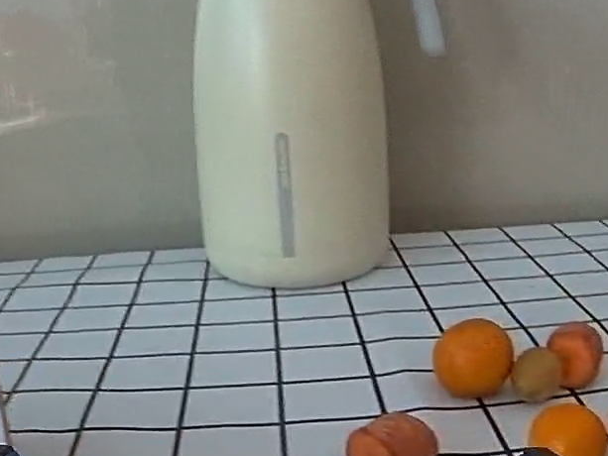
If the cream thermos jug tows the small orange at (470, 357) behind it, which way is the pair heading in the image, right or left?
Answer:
left
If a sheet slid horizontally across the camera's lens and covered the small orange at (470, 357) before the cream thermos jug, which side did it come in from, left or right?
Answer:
right
